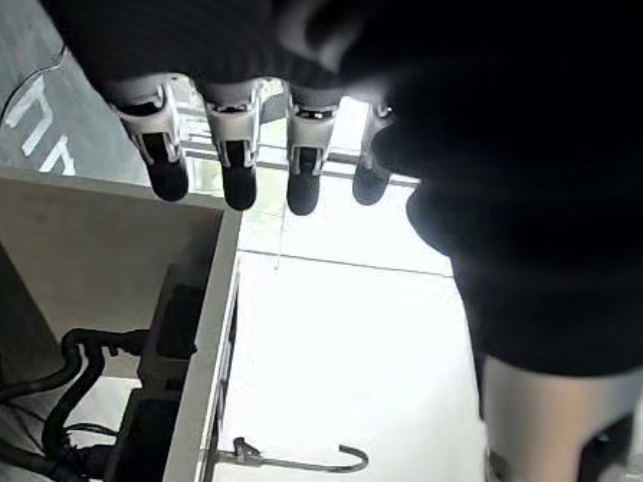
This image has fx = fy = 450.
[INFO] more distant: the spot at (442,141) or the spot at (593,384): The spot at (593,384).
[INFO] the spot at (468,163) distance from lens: 8.4cm.
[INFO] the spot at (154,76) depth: 12.1cm.
